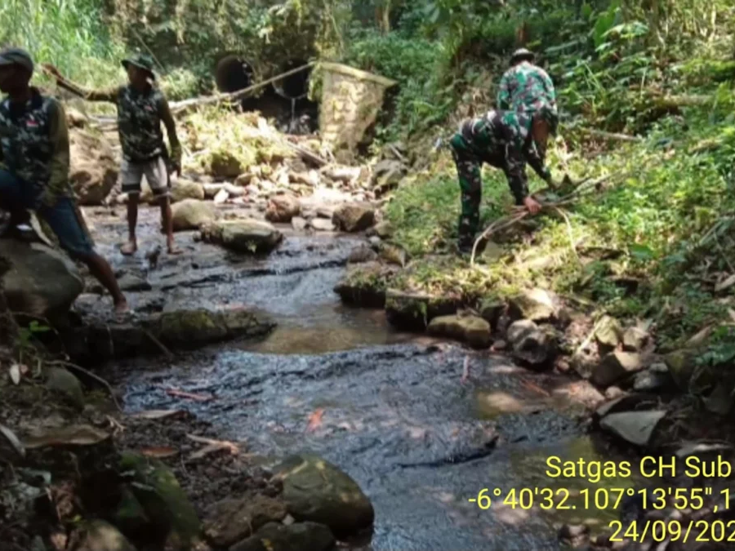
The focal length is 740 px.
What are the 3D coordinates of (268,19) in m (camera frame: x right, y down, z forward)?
(-2.04, -5.26, 15.24)

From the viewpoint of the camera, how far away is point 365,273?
22.1 feet

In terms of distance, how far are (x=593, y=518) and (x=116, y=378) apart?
10.2 ft

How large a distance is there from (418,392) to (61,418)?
2.31m

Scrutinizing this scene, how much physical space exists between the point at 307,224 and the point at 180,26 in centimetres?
820

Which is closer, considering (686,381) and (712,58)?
(686,381)

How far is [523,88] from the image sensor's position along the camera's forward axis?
671 centimetres

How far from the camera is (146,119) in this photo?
22.5ft

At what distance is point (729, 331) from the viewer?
419 cm

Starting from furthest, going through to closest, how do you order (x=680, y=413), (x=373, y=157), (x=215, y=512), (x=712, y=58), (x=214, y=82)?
(x=214, y=82), (x=373, y=157), (x=712, y=58), (x=680, y=413), (x=215, y=512)

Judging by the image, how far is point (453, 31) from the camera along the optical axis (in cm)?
1120

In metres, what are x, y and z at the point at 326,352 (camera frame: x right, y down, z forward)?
(-0.31, 0.57, 5.51)

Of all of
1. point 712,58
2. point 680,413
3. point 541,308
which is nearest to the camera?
point 680,413

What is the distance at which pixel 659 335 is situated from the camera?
4895 mm

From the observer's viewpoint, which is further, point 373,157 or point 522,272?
point 373,157

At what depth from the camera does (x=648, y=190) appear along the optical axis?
6612 millimetres

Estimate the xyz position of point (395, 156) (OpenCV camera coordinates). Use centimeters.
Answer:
(46, -194, 1200)

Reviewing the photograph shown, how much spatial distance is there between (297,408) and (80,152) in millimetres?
5415

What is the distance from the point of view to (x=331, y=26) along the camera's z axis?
1528 centimetres

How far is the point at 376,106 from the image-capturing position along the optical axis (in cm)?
1338

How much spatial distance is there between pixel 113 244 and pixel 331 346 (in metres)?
3.30

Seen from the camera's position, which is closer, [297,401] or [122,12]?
[297,401]

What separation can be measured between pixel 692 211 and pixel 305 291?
343 cm
